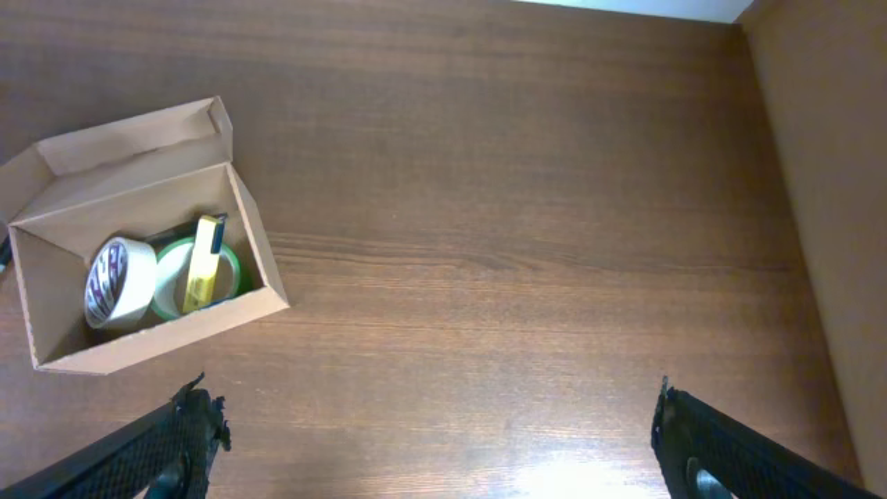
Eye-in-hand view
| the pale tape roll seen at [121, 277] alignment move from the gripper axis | 30 centimetres to the left / 13 centimetres down. |
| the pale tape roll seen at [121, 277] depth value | 42 centimetres. |
